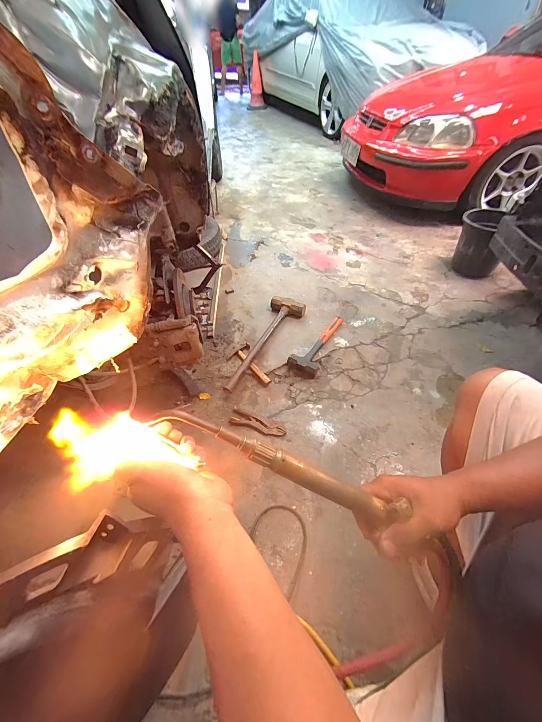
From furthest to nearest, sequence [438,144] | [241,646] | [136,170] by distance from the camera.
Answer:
[438,144] > [136,170] > [241,646]

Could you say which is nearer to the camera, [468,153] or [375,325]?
[375,325]

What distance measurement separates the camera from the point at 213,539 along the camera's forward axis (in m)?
0.263

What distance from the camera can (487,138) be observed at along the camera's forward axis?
187.5cm

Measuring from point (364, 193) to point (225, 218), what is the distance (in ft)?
3.483

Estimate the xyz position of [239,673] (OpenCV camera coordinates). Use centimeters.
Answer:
(-2.3, 22.9, 21.5)

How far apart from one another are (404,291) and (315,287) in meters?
0.470

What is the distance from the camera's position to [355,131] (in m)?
2.161

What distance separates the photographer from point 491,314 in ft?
4.655

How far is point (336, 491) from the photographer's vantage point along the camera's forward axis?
1.138 ft

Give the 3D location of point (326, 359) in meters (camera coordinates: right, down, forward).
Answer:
(0.233, -0.005, 1.240)

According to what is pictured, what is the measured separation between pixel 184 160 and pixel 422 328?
116.9cm

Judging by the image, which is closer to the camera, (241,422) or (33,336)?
(33,336)

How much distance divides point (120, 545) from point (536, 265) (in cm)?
131.2

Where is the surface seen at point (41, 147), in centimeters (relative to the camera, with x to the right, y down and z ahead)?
(-20.0, -18.6, 24.6)

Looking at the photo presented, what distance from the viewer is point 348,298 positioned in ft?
4.944

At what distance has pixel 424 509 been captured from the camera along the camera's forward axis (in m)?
0.352

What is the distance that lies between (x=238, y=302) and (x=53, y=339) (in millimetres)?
1200

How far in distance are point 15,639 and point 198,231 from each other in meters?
1.092

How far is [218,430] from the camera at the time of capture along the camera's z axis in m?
0.327

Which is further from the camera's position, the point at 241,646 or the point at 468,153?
the point at 468,153

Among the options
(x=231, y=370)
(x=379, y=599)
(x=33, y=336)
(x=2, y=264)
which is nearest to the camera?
(x=33, y=336)

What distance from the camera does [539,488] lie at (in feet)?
1.137
